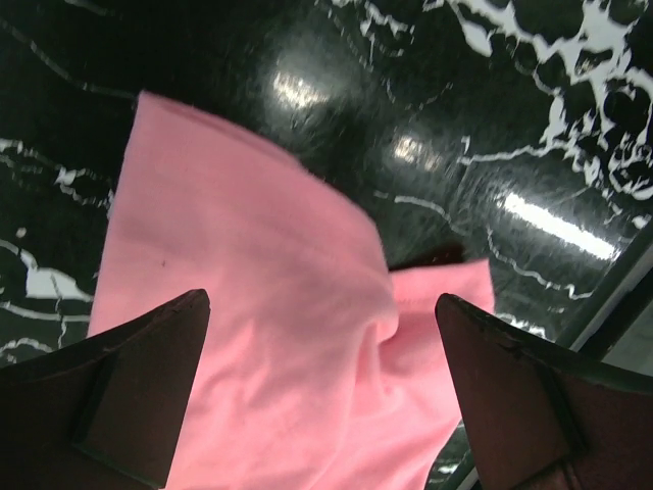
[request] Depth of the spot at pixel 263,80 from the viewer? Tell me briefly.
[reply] Maybe 14.1 centimeters.
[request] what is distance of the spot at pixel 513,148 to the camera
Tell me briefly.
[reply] Somewhere near 17.4 centimeters.
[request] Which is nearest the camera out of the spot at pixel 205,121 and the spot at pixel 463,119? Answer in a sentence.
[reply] That's the spot at pixel 205,121.
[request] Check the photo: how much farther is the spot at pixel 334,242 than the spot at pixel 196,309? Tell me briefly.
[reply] Close to 3.3 centimeters.
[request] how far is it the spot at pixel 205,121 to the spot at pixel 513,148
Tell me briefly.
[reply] Approximately 13.0 centimeters.
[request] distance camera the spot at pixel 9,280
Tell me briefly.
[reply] Around 15.1 centimeters.
